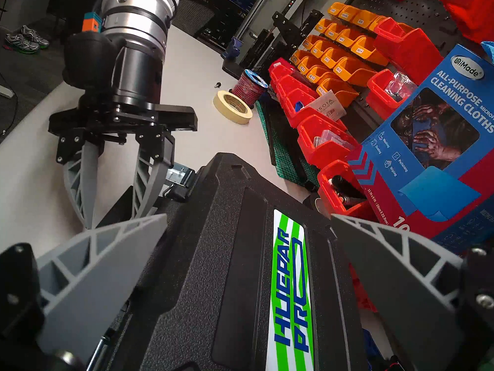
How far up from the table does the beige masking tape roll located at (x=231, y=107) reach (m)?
0.024 metres
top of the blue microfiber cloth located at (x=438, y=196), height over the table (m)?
0.260 metres
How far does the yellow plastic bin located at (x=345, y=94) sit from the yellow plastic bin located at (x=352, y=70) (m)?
0.090 metres
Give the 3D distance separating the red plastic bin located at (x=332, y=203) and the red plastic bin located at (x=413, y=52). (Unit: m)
0.344 metres
